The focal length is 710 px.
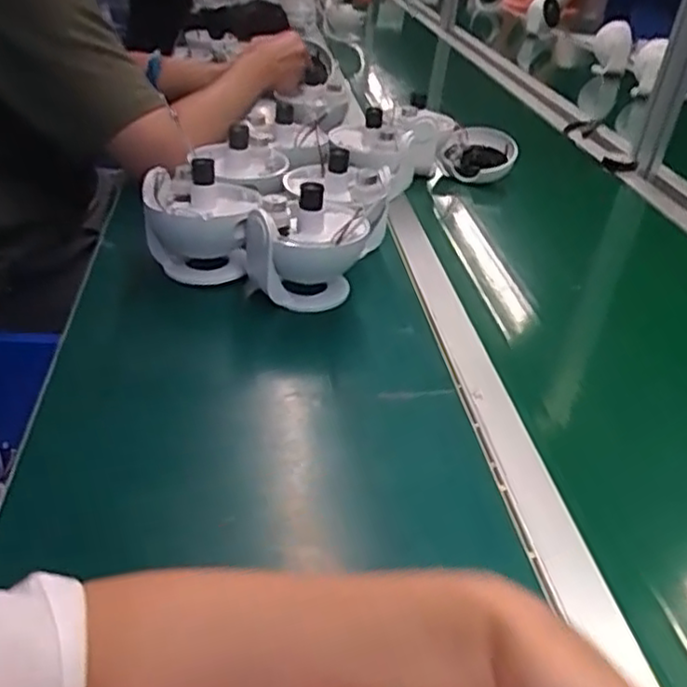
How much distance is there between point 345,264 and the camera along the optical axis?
0.70 metres

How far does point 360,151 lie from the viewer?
91.5 centimetres

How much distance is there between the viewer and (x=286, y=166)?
848mm

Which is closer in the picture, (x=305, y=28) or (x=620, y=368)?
(x=620, y=368)

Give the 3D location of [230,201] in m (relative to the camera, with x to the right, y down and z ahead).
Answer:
(-0.118, -0.148, 0.738)

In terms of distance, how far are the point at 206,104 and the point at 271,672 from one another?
78.9 cm

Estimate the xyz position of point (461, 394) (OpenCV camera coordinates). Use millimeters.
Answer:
(103, 44, 620)

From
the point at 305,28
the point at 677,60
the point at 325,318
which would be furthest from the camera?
the point at 305,28

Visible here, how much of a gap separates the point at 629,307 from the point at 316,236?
95.5 centimetres

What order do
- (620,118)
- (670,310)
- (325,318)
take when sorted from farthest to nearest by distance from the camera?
(620,118), (670,310), (325,318)

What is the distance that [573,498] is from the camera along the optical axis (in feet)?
5.55

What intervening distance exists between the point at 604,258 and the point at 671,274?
13.0cm

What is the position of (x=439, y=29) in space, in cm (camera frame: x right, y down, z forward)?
(29.7, -96.7, 217.7)

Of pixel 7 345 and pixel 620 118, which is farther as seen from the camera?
pixel 620 118

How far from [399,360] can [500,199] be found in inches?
20.10

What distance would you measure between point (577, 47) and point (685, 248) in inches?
58.91

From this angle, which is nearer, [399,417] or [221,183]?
[399,417]

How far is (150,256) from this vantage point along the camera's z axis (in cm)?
75.6

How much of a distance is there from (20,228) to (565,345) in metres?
1.10

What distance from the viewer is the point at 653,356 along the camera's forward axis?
4.819 ft

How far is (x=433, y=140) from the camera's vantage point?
1.03m

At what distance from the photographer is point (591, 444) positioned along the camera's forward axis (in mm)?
1619

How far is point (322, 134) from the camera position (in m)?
0.90
